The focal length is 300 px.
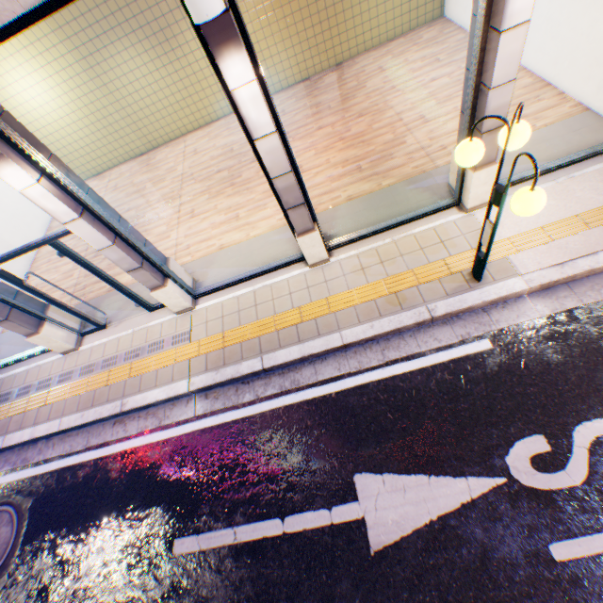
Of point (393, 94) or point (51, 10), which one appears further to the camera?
point (393, 94)

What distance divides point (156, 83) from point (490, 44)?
937 centimetres

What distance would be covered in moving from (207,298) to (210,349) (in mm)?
1186

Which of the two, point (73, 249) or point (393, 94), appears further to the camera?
point (73, 249)

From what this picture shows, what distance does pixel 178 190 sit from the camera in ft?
28.6

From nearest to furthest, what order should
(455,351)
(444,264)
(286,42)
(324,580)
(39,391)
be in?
(324,580)
(455,351)
(444,264)
(39,391)
(286,42)

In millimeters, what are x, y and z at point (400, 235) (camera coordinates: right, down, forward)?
(1798, -1201, 5453)

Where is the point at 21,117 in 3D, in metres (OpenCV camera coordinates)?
(-8.53, -5.61, 9.18)

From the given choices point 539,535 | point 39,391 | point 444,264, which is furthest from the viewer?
point 39,391

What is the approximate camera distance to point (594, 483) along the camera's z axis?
3.25 meters

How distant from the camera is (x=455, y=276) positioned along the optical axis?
472 centimetres

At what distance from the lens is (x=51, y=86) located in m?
8.70

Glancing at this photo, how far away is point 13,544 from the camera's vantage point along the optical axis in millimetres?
4980

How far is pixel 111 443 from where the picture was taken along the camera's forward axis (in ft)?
17.6

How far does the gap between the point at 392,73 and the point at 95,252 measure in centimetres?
962

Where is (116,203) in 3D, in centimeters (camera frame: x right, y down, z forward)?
(-586, -312, 955)

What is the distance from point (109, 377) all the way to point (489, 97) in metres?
7.60

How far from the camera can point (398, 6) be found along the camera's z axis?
8.60 metres

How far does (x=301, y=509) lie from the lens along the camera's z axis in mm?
3971

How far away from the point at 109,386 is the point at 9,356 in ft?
11.9

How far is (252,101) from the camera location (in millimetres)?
3324

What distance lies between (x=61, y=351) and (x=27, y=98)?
7.93 meters

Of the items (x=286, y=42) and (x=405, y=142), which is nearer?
(x=405, y=142)
